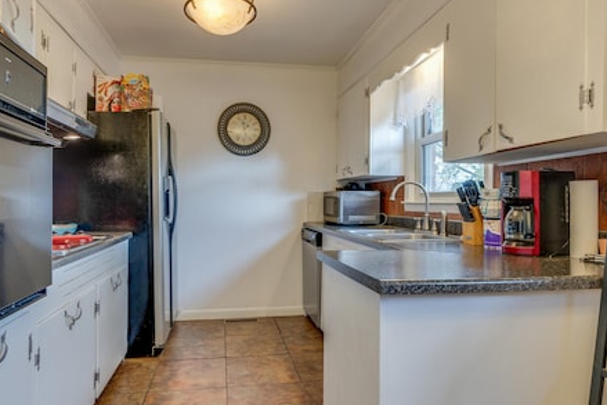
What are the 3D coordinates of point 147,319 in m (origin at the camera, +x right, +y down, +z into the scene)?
(-1.09, 0.82, 2.82)

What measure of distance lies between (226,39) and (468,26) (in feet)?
6.56

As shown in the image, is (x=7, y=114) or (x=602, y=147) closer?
(x=7, y=114)

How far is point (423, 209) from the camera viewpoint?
9.83ft

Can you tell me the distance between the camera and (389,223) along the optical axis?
3.43 m

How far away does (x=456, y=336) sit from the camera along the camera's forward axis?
1.10 m

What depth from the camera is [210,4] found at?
219 centimetres

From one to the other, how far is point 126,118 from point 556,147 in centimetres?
252

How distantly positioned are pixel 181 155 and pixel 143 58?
0.94 m

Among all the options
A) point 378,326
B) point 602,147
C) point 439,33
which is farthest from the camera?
point 439,33

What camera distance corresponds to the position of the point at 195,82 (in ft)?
12.5

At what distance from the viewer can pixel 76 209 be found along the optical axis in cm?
277

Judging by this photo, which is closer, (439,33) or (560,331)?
(560,331)

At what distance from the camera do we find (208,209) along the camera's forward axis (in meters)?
3.83

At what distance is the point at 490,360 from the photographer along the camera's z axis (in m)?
1.12

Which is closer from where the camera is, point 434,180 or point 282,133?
point 434,180

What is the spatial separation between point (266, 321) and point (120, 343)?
146 centimetres

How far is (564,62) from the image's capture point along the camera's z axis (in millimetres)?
1388

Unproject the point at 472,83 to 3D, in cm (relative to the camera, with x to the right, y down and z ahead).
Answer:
(74, -52, 187)

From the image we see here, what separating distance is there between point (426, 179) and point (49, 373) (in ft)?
8.42

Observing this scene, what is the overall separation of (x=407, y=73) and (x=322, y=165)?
4.86 ft

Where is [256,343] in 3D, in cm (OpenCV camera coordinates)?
(-37, 109, 318)

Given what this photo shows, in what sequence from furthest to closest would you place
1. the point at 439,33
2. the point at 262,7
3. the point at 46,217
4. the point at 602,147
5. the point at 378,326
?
the point at 262,7
the point at 439,33
the point at 602,147
the point at 46,217
the point at 378,326
